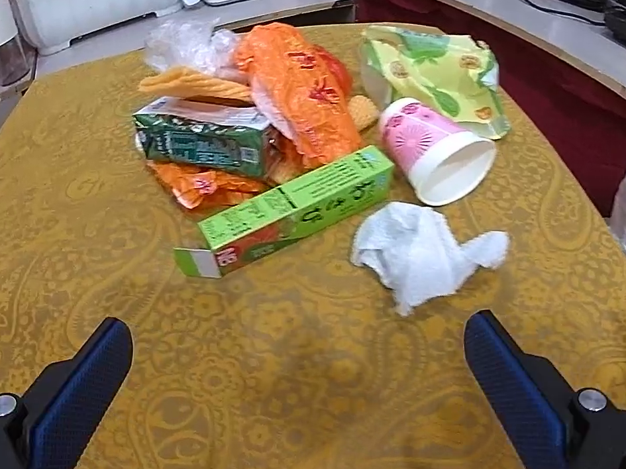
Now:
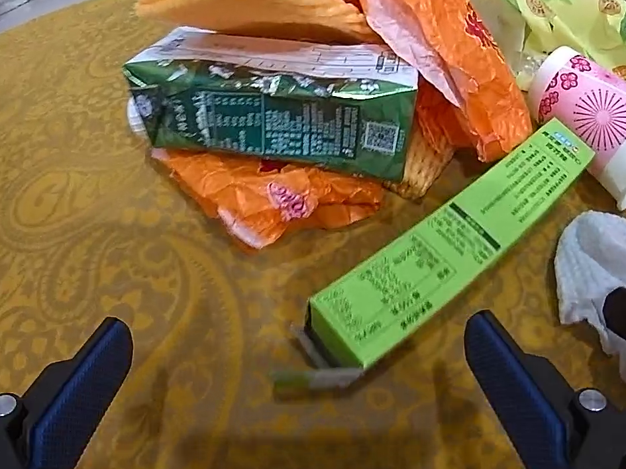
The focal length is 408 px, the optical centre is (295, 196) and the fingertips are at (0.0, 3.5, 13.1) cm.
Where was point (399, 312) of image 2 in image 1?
[234, 230]
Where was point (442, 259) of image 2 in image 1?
[262, 210]
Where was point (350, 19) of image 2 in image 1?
[243, 94]
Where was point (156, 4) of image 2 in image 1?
[146, 88]
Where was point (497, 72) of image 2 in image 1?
[328, 119]
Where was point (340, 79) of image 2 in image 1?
[230, 126]
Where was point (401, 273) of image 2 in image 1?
[240, 214]
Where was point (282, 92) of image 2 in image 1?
[203, 132]
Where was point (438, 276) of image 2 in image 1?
[257, 217]
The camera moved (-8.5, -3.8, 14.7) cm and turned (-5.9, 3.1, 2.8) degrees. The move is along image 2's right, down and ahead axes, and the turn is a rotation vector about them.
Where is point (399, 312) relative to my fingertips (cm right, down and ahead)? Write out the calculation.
Match in image 1: (234, 230)
Lens distortion: small
Corrected for the turn = (234, 230) rotated by (5.9, -3.1, -2.8) degrees = (212, 192)
Shift in x = 212 − 399 = -187 px
Pixels from centre = 212 − 295 = -83 px
Depth = (focal length × move right − pixels from centre × move ahead) ÷ shift = (408 × (-8.5) − (-83) × 14.7) ÷ (-187) = (-3468 − (-1220.1)) ÷ (-187) = -2247.9 ÷ (-187) = 12.0 cm
Right of the camera ≈ 3.2 cm
Down from the camera ≈ 3.6 cm
Offset = (right, down, depth) − fingertips = (3.2, 3.6, 12.0) − (0.0, 3.5, 13.1) = (3.2, 0.1, -1.1) cm
Between the fingers? maybe
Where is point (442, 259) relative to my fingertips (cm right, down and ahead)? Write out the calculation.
Match in image 1: (262, 210)
Lens distortion: small
Corrected for the turn = (262, 210) rotated by (5.9, -3.1, -2.8) degrees = (239, 170)
Shift in x = 239 − 442 = -203 px
Pixels from centre = 239 − 295 = -56 px
Depth = (focal length × move right − pixels from centre × move ahead) ÷ shift = (408 × (-8.5) − (-56) × 14.7) ÷ (-203) = (-3468 − (-823.2)) ÷ (-203) = -2644.8 ÷ (-203) = 13.0 cm
Right of the camera ≈ 5.0 cm
Down from the camera ≈ 2.1 cm
Offset = (right, down, depth) − fingertips = (5.0, 2.1, 13.0) − (0.0, 3.5, 13.1) = (5.0, -1.4, -0.1) cm
Between the fingers? no
